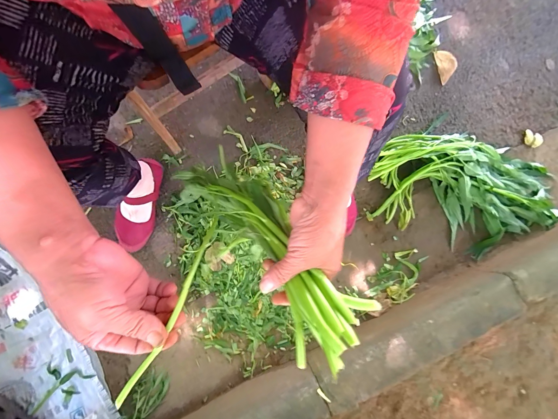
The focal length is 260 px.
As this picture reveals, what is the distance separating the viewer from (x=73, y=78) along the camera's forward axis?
0.987 feet

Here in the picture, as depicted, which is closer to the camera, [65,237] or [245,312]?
[65,237]

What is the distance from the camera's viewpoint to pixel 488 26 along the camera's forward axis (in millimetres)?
835

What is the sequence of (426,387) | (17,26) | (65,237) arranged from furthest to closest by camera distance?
(426,387) > (17,26) > (65,237)

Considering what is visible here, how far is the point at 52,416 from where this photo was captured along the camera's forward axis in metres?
0.605

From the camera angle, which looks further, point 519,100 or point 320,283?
point 519,100

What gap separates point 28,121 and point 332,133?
0.910 feet

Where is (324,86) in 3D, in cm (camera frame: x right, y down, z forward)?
(4.2, -11.4, 24.2)

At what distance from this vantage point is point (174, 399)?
2.047 feet

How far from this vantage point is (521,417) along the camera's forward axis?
57.4cm

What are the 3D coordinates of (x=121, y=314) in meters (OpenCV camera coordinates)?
(-0.133, 0.088, 0.219)

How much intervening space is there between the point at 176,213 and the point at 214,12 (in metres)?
0.489

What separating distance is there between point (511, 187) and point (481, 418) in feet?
1.907

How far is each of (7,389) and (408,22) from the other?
101.5 cm

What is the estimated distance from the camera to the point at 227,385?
64.5cm

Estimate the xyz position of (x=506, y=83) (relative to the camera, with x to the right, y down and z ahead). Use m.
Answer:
(0.710, -0.392, 0.812)

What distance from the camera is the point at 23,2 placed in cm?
26.1

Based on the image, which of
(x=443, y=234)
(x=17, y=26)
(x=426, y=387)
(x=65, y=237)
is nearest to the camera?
(x=65, y=237)

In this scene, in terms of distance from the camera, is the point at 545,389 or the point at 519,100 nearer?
the point at 545,389

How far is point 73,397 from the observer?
613 mm

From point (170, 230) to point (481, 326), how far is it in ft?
2.505

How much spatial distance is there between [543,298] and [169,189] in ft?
3.039

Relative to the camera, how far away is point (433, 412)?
22.30 inches
